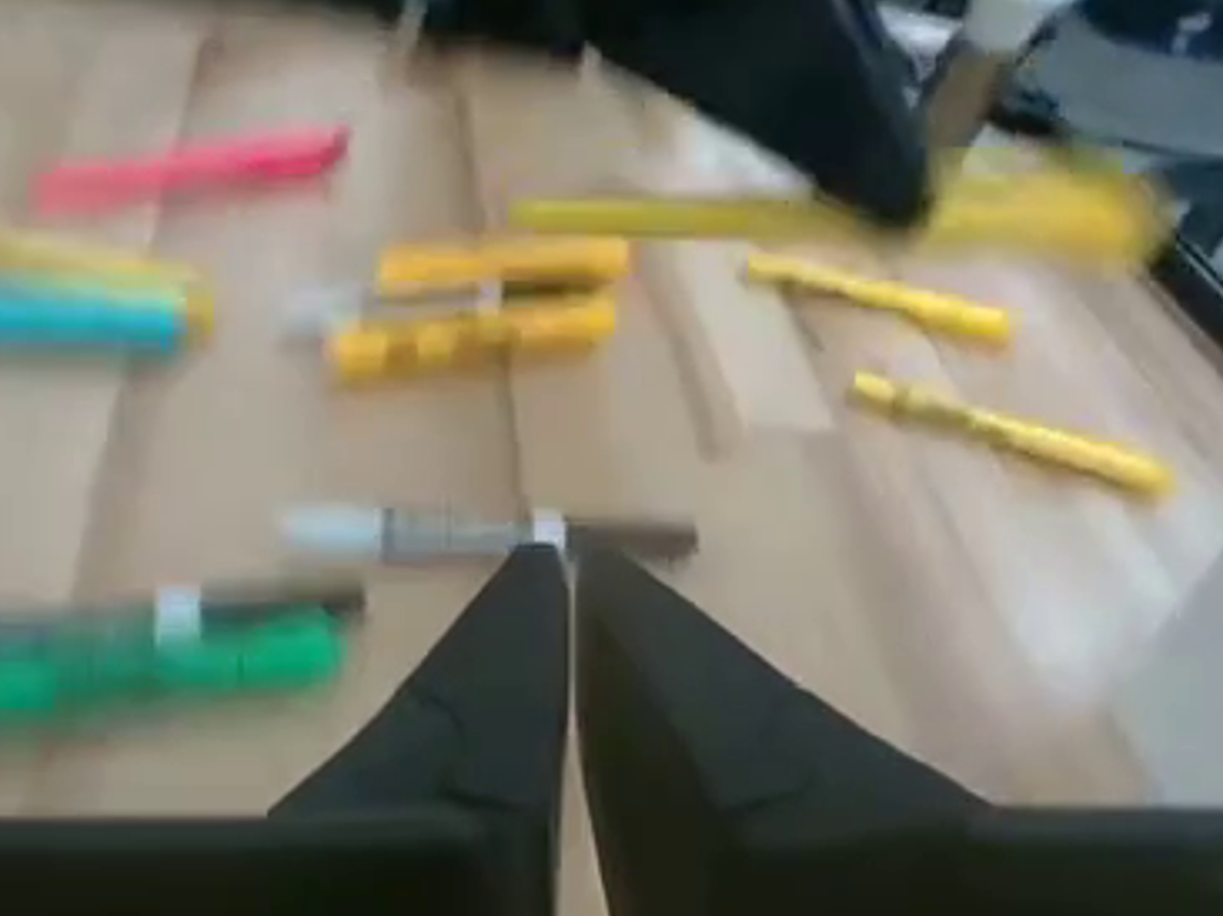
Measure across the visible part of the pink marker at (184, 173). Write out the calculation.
True size ~ 13.2 cm
Edge pixels: (39, 193), (344, 151)
Apparent size = sqrt((344 - 39)**2 + (193 - 151)**2) = 308 px
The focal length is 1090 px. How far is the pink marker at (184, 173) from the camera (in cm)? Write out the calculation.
Depth = focal length * true size / apparent size = 1090 * 13.2 / 308 = 46.7 cm
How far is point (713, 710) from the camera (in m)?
0.071
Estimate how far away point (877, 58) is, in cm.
20.4
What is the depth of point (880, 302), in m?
0.507
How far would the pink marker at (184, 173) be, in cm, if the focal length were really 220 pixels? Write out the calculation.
Depth = focal length * true size / apparent size = 220 * 13.2 / 308 = 9.4 cm
